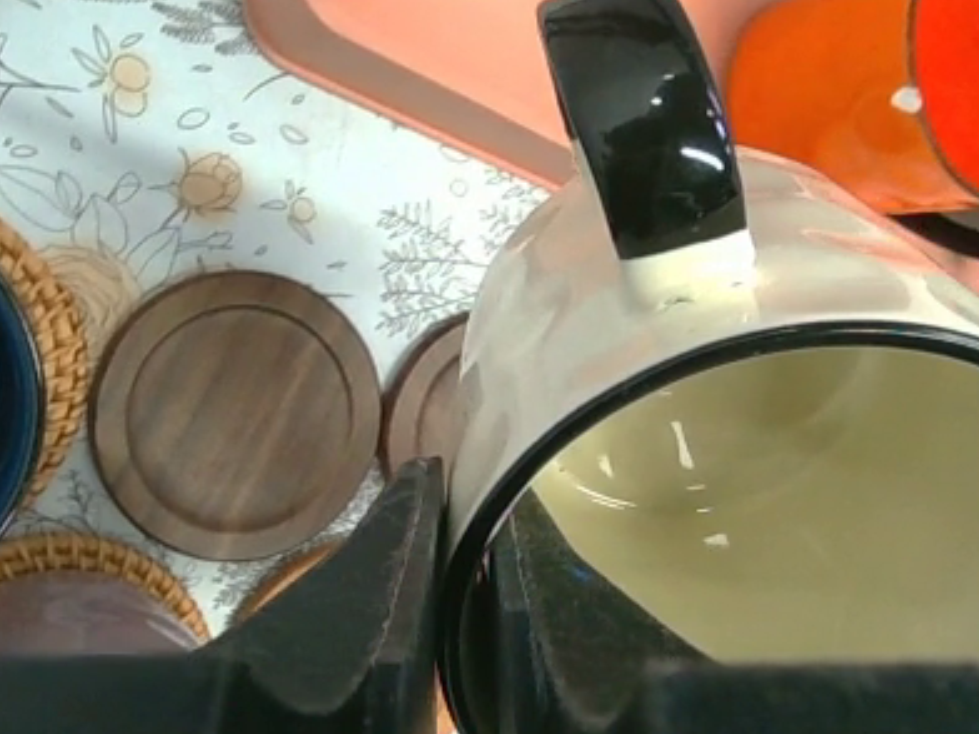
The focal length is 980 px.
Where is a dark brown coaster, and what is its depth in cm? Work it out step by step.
Pixel: (238, 388)
Edge pixels: (91, 416), (378, 416)
Size in pixels = 378 − 91 = 287 px
True size ≈ 8.8 cm
Distance = focal length × true size ÷ size in pixels = 980 × 8.8 ÷ 287 = 30.0 cm
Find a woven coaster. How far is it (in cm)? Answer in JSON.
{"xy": [56, 550], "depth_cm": 28.0}
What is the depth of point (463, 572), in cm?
11.3
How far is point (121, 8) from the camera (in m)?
0.281
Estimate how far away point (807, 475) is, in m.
0.174
